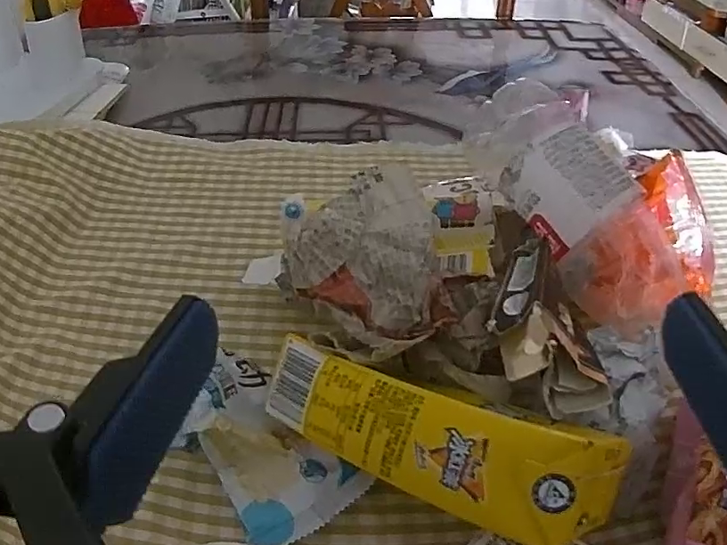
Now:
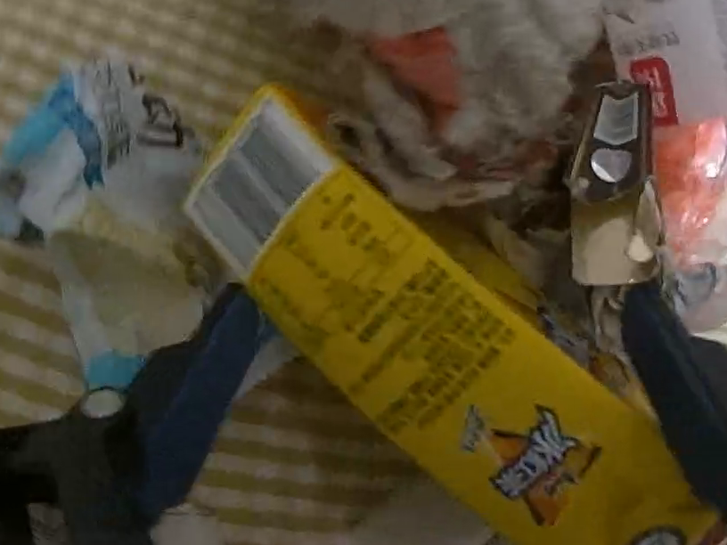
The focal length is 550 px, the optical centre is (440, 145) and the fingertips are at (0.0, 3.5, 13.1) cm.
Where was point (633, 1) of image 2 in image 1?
[508, 186]
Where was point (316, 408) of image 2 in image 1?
[396, 518]
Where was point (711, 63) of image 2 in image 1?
[569, 197]
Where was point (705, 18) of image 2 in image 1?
[549, 172]
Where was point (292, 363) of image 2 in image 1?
[371, 492]
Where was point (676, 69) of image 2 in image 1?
[549, 216]
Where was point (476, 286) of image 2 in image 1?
[406, 385]
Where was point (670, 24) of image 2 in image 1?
[529, 190]
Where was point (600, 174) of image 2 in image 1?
[509, 312]
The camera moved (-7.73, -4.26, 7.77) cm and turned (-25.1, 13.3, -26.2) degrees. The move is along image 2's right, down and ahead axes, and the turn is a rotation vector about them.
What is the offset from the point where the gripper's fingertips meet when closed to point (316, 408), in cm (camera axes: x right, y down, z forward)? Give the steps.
Match in image 1: (396, 518)
Lens distortion: too large to triangulate
Depth by eye ≈ 14.0 cm
Right of the camera ≈ -3.5 cm
Down from the camera ≈ 7.5 cm
From the fingertips = (right, down, depth) − fingertips = (-3.5, 7.5, 14.0) − (0.0, 3.5, 13.1) = (-3.5, 4.0, 0.9) cm
Would the fingertips close on that exact spot? no
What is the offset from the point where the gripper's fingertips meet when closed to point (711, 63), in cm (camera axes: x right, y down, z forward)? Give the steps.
Match in image 1: (569, 197)
Lens distortion: too large to triangulate
Depth by eye ≈ 15.9 cm
Right of the camera ≈ 8.6 cm
Down from the camera ≈ -2.6 cm
From the fingertips = (right, down, depth) − fingertips = (8.6, -2.6, 15.9) − (0.0, 3.5, 13.1) = (8.6, -6.1, 2.8) cm
Would the fingertips close on that exact spot? no
